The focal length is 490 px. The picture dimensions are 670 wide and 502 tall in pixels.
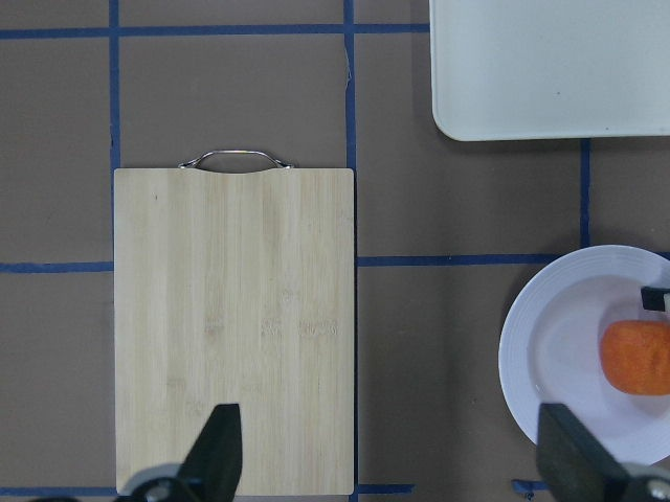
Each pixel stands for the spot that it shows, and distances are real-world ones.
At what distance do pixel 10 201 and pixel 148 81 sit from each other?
7.51 inches

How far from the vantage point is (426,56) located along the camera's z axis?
498 millimetres

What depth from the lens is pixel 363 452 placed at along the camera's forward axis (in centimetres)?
51.0

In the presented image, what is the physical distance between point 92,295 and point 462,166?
407 millimetres

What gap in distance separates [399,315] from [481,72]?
0.862 feet

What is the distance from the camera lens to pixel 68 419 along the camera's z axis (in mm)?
511

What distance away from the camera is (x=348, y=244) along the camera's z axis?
0.491 meters

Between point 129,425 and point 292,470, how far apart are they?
174mm

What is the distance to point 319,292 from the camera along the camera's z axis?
0.493 m

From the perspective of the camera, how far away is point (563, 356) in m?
0.499

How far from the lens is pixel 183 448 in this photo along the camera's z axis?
1.633 ft

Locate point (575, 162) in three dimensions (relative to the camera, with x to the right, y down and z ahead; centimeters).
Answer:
(24.5, -9.3, 50.0)

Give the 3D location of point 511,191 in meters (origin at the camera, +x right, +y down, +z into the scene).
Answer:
(0.180, -0.063, 0.502)

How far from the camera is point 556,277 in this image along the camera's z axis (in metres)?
0.474

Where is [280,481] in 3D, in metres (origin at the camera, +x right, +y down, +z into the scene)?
(-0.059, 0.236, 0.501)

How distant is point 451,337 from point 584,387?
0.145 metres

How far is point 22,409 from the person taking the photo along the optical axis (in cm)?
51.1

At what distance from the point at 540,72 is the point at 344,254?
27.3cm
